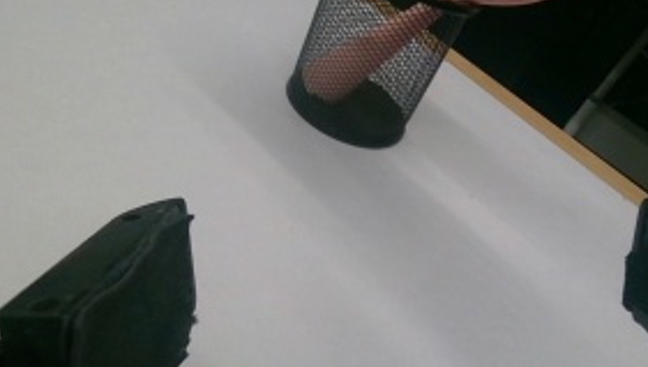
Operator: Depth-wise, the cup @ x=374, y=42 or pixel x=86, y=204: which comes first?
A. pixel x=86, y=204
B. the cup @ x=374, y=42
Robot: A. pixel x=86, y=204
